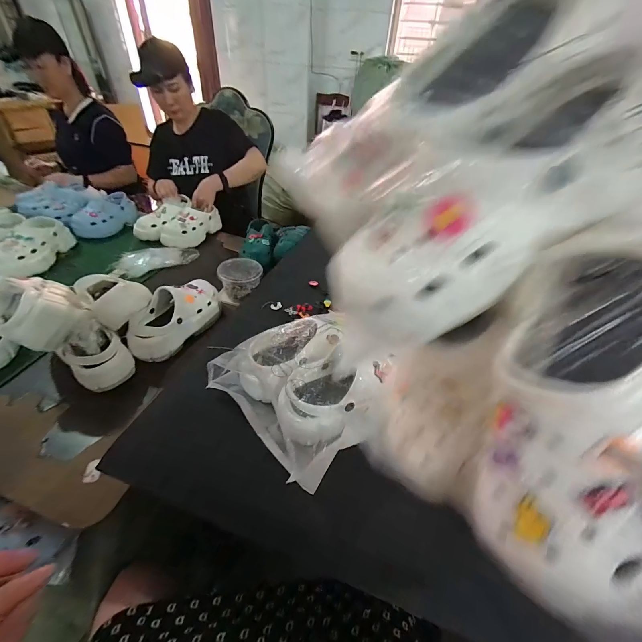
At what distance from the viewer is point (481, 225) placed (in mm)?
203

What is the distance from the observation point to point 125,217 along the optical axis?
1.186 m

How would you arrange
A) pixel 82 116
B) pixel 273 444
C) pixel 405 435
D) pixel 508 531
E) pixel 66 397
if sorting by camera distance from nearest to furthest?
1. pixel 508 531
2. pixel 405 435
3. pixel 273 444
4. pixel 66 397
5. pixel 82 116

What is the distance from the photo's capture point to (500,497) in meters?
0.217

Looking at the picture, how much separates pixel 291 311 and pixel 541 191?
1.821ft

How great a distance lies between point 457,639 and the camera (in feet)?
2.697

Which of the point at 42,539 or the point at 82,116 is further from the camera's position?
the point at 82,116

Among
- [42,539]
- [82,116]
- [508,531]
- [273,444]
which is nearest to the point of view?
[508,531]

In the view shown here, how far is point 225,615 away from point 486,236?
25.92 inches

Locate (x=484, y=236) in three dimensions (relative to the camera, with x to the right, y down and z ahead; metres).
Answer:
(0.114, -0.059, 0.208)

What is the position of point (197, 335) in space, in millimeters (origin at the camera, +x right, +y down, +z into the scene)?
(-316, 37, 767)

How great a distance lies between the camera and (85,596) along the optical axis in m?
0.504

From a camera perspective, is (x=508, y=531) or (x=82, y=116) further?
(x=82, y=116)

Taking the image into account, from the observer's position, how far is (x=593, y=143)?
16.9 cm

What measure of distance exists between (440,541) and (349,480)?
0.191m

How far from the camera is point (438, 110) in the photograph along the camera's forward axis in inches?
9.24

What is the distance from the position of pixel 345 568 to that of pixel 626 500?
0.541 metres

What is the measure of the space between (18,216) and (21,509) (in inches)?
38.62

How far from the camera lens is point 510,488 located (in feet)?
0.688

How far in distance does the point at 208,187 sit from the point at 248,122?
59.1 centimetres

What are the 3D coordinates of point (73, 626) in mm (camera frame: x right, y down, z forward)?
(-402, 497, 488)

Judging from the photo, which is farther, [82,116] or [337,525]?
[82,116]

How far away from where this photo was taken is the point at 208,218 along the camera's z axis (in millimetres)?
1143
